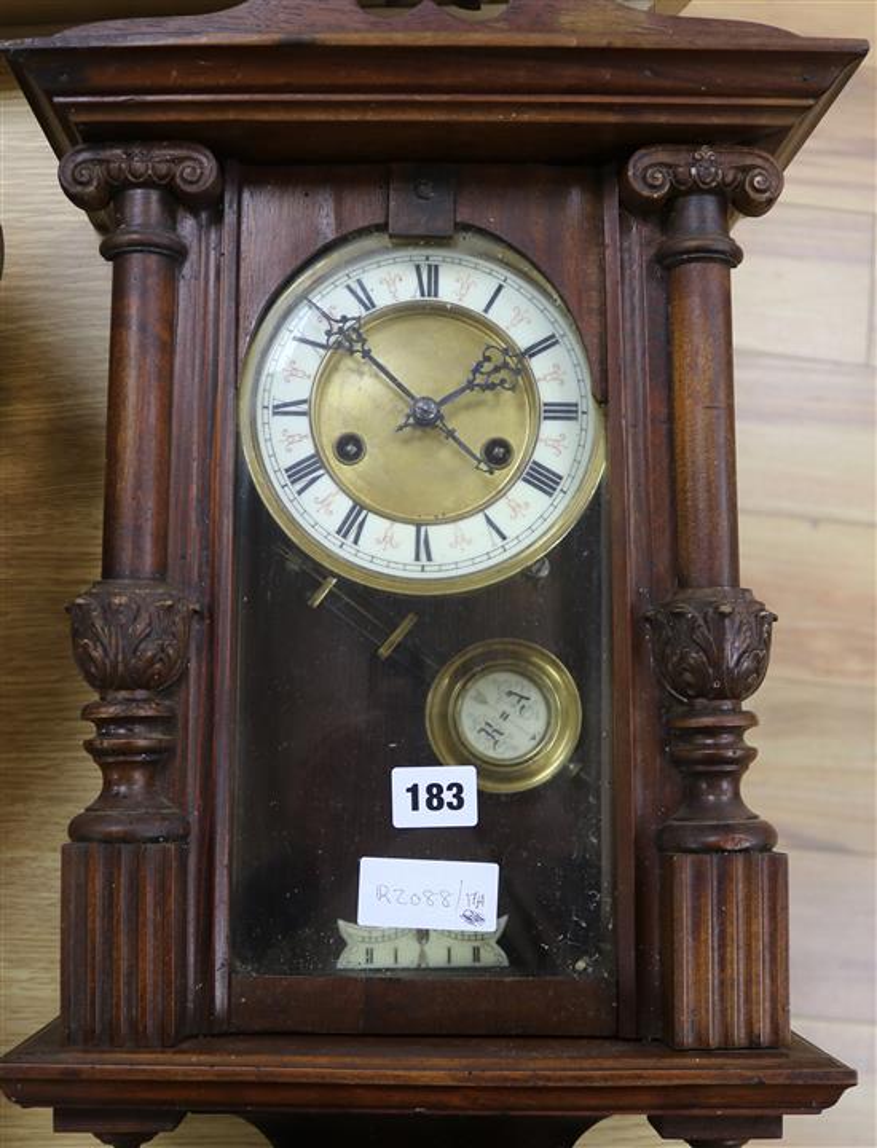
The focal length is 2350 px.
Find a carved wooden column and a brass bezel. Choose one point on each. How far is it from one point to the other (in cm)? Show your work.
Carved wooden column: pixel (715, 632), depth ~ 95.7 cm
Brass bezel: pixel (281, 509), depth ~ 100.3 cm
Difference in the image plane ~ 18.7 cm
Depth difference = 100.3 - 95.7 = 4.6 cm
Straight-line distance = sqrt(difference in the image plane**2 + depth difference**2) = sqrt(18.7**2 + 4.6**2) = 19.3 cm
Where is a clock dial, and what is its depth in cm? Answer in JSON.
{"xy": [420, 413], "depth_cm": 100.7}
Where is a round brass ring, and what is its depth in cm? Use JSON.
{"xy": [542, 681], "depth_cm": 99.4}
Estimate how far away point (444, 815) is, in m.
0.984
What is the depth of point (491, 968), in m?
0.973
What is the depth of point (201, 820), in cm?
97.6
